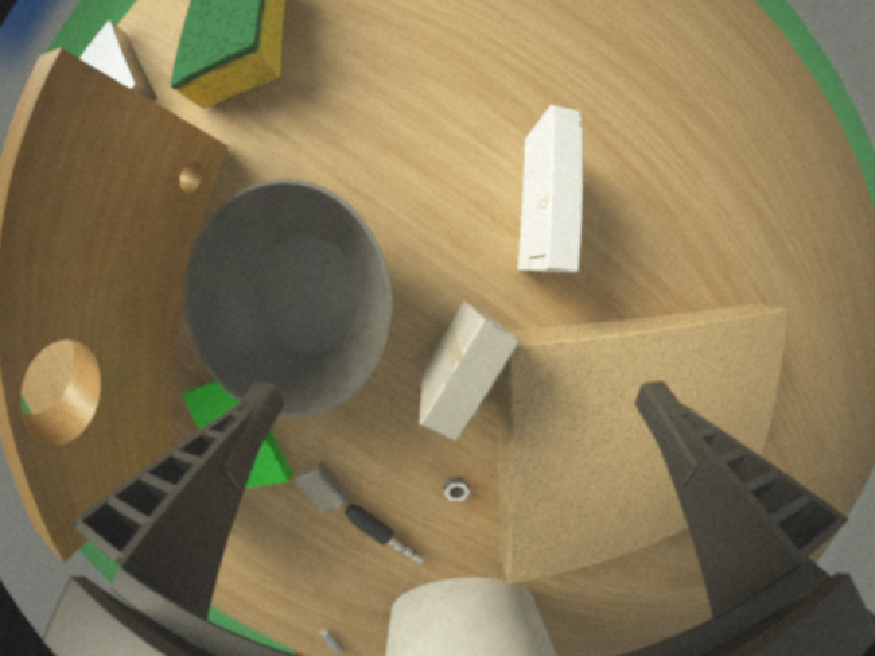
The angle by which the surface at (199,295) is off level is 77 deg.
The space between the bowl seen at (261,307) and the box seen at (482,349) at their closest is 2.1 centimetres.
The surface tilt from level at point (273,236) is 48 deg.
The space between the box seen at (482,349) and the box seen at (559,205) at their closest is 2.6 centimetres.
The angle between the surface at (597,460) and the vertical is 90 deg.
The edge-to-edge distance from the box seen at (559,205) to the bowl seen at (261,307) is 5.7 centimetres.
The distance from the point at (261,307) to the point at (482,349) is 11.6 centimetres.
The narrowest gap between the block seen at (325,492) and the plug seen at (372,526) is 0.5 centimetres.
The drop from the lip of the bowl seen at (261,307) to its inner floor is 3.5 centimetres.
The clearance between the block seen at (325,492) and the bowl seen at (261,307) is 5.0 centimetres.
